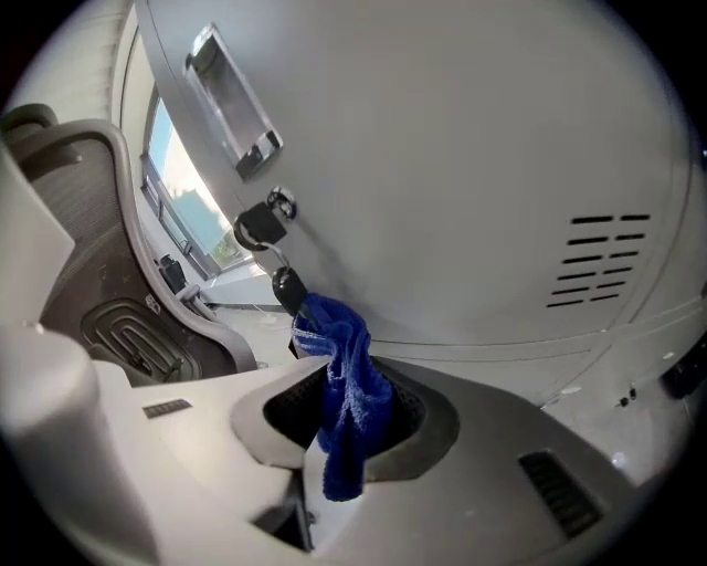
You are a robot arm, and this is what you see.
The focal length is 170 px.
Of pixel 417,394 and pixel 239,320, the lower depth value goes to pixel 417,394.
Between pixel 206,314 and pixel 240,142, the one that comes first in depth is pixel 240,142.
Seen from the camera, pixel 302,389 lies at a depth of 2.8 inches.
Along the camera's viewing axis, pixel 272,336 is 52.3 inches out.
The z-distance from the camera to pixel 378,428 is 2.6 inches.
